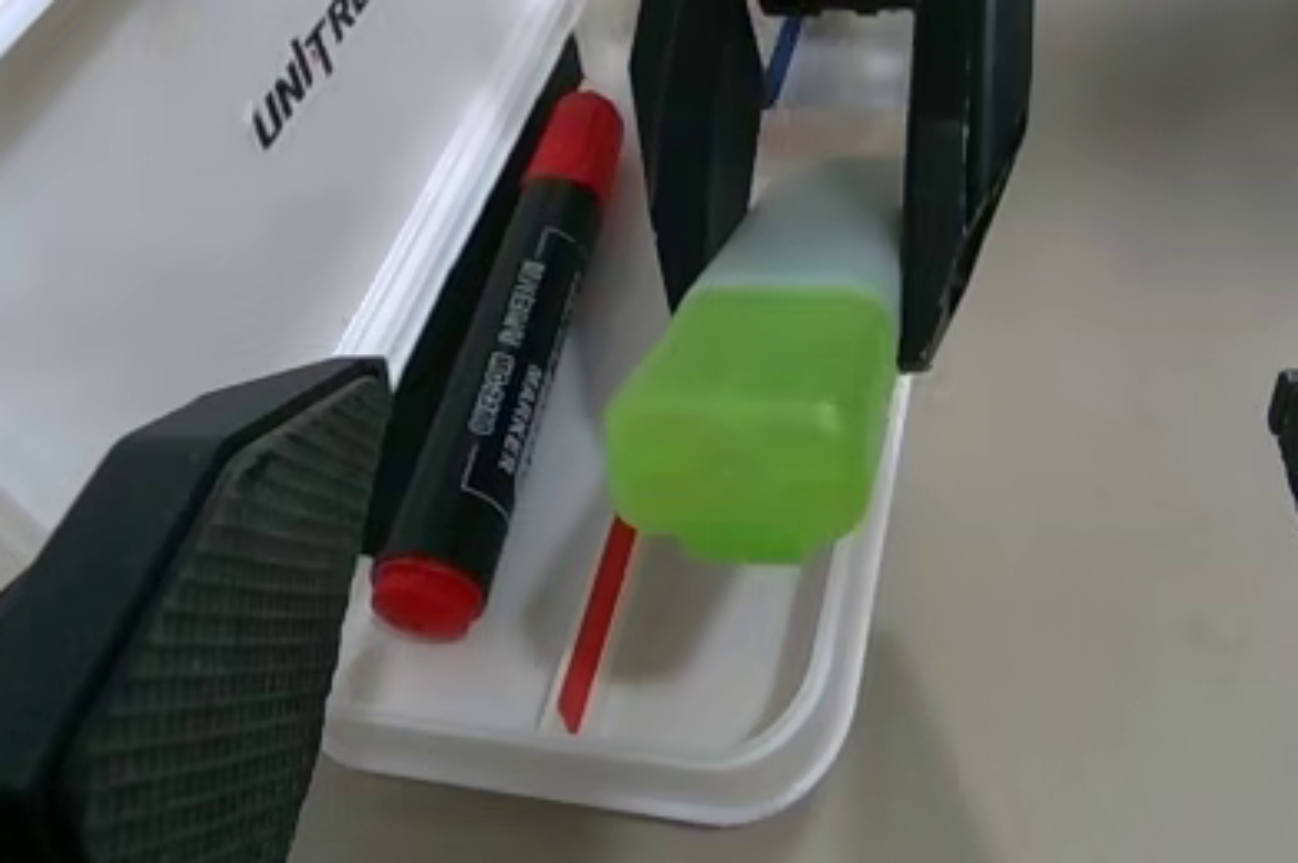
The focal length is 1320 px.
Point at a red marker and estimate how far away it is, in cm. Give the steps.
Pixel: (502, 376)
Edges: (460, 351), (552, 379)
Span in the image = sqrt((552 - 460)^2 + (379 - 351)^2) = 96 px
Actual span ≈ 1.6 cm
Distance = focal length * actual span / span in the image = 1320 * 1.6 / 96 = 22.0 cm
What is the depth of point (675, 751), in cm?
17.0
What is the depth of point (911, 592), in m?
0.193
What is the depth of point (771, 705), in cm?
17.9
